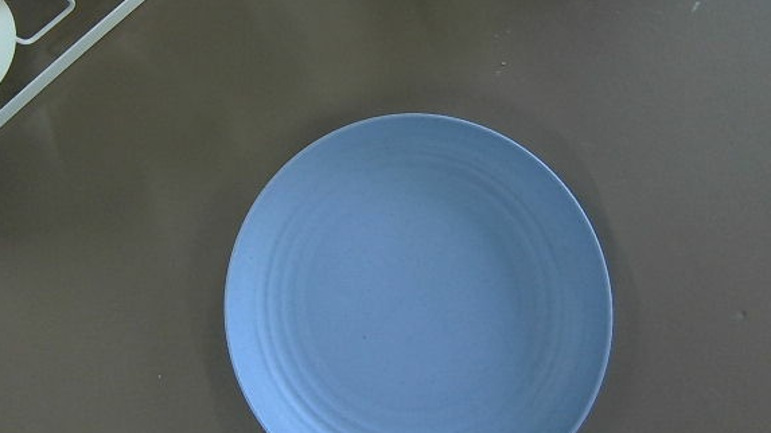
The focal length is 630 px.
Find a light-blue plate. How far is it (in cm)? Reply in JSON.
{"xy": [419, 299], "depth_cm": 39.0}
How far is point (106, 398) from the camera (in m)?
0.391
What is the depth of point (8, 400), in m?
0.394
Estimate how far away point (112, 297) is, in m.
0.401
